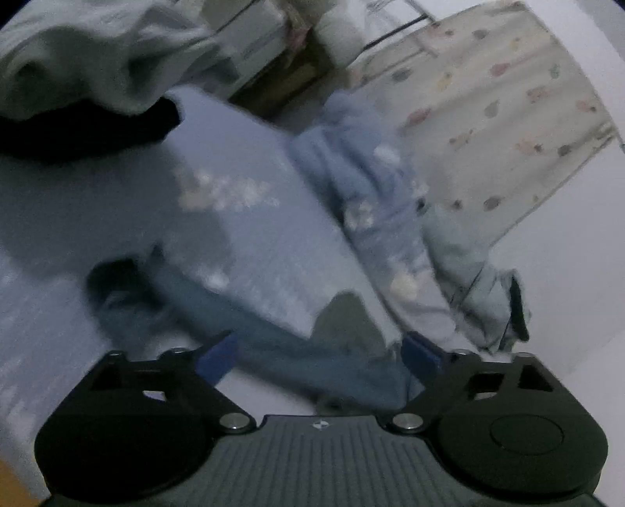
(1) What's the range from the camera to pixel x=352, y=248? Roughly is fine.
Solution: I'd estimate 77 cm.
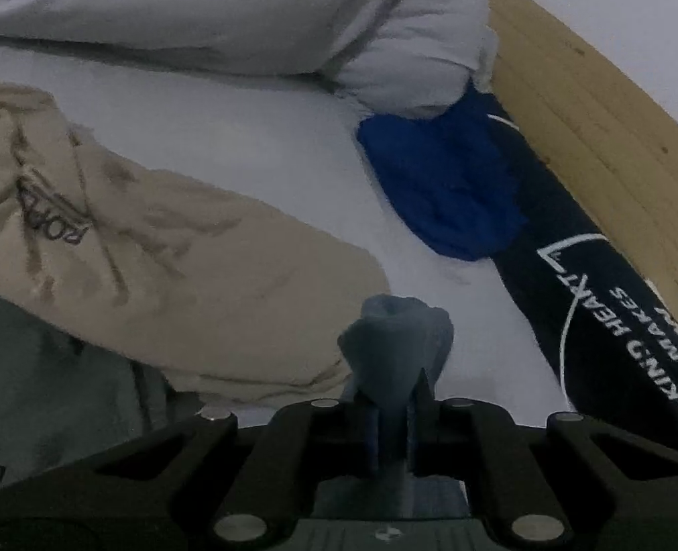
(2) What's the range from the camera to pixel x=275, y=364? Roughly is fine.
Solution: I'd estimate 35 cm.
